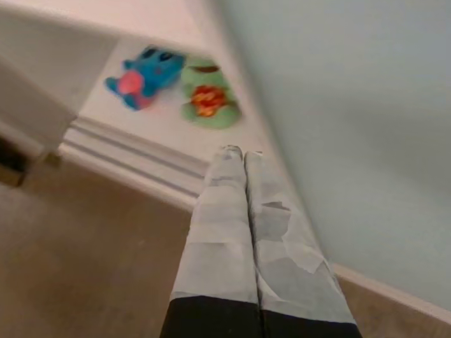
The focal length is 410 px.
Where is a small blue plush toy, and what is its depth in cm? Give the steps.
Pixel: (151, 74)
Opposite edges: (134, 59), (161, 89)
Span in the image = sqrt((161 - 134)**2 + (89 - 59)**2) = 40 px
Actual span ~ 9.3 cm
Depth = focal length * actual span / span in the image = 410 * 9.3 / 40 = 95.3 cm
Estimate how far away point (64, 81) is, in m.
0.967
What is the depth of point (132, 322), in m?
0.917
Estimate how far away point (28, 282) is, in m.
1.029
